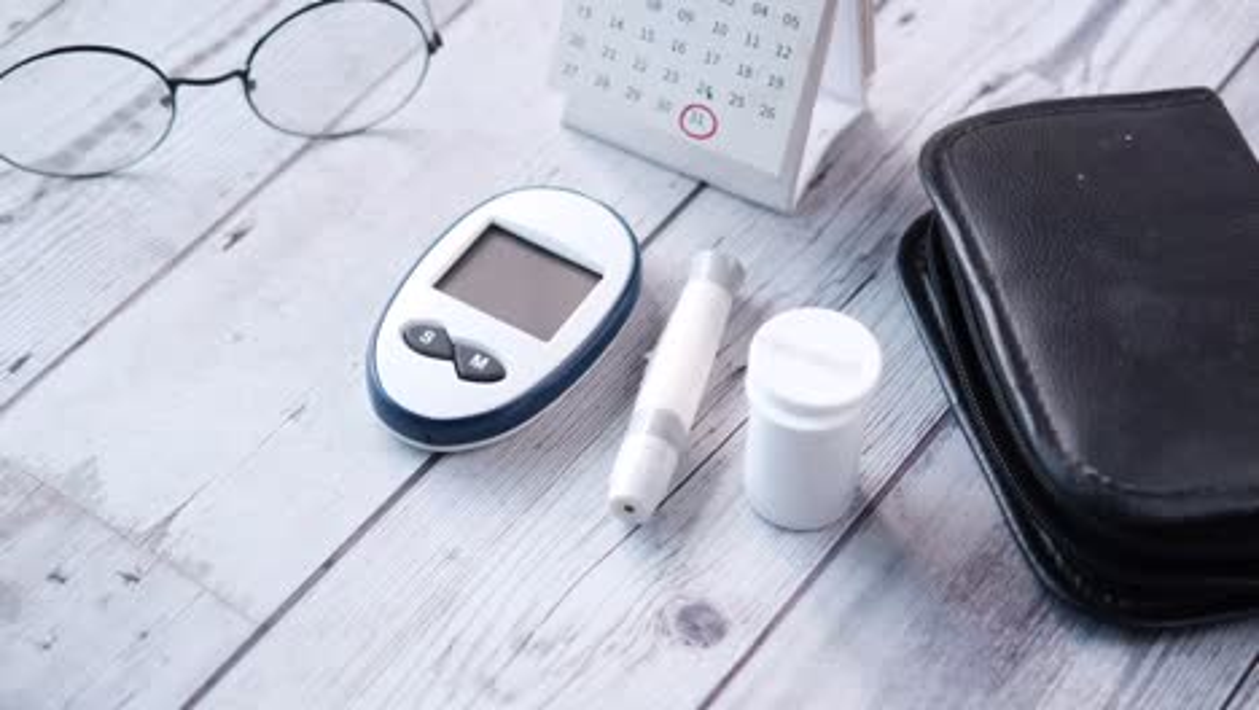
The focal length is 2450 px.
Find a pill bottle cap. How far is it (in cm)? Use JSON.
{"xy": [813, 364], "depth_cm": 65.6}
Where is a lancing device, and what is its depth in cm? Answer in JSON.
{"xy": [673, 388], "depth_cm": 70.4}
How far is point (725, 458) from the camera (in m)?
0.71
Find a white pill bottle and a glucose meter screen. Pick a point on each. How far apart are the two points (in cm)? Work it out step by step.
White pill bottle: at (808, 415), depth ≈ 65.2 cm
Glucose meter screen: at (517, 283), depth ≈ 73.5 cm
Offset in the image plane ≈ 9.0 cm
Depth offset = 73.5 − 65.2 = 8.3 cm
Distance = √(offset in the image plane² + depth offset²) = √(9.0² + 8.3²) = 12.2 cm
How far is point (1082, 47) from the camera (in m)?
0.81
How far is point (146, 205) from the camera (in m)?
0.79
